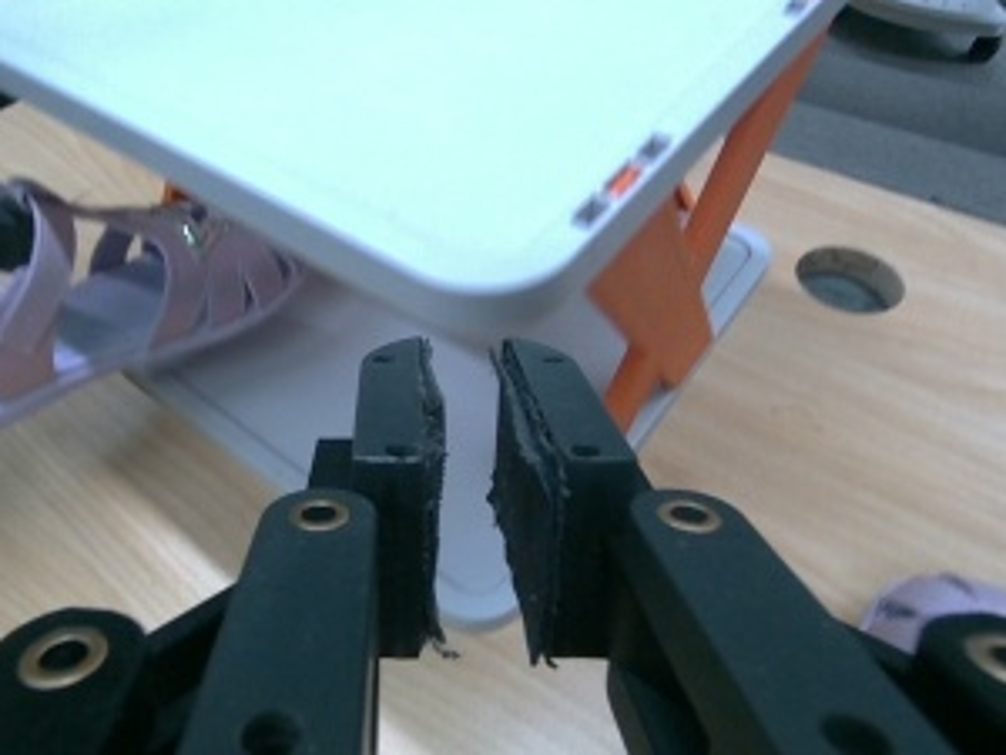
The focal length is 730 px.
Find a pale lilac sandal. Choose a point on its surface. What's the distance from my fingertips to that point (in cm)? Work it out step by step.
Where the fingertips would meet: pixel (458, 394), depth ≈ 11.2 cm
Pale lilac sandal: pixel (38, 333), depth ≈ 25.2 cm
Ahead = object depth - fingertip depth = 25.2 - 11.2 = 14.0 cm
Right of the fingertips ≈ -13.5 cm
Down from the fingertips ≈ -1.3 cm
Total distance = √(ahead² + right² + down²) = √(14.0² + (-13.5)² + (-1.3)²) = 19.5 cm
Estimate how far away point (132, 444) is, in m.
0.330
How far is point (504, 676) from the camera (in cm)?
25.2
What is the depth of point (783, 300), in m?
0.359
